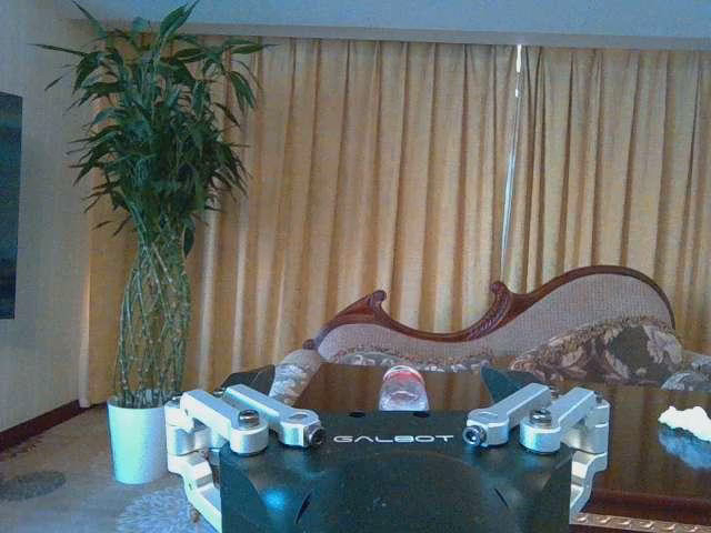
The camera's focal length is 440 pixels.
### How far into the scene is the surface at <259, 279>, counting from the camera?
263 cm

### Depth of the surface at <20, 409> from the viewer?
222 cm

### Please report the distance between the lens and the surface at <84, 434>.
234 cm

